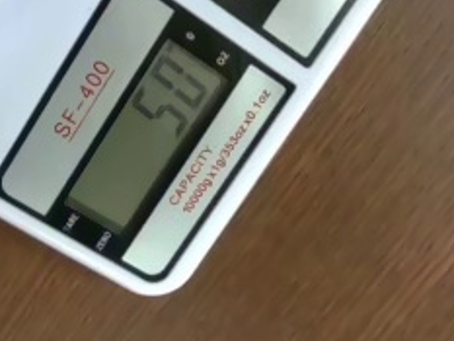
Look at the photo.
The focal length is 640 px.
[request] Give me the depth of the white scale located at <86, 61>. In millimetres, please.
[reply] 165 millimetres
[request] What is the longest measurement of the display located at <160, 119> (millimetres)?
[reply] 52 millimetres
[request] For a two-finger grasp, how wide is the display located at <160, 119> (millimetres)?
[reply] 19 millimetres
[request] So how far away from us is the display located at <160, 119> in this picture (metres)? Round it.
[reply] 0.17 metres
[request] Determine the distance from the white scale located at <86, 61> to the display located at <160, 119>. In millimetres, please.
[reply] 25 millimetres
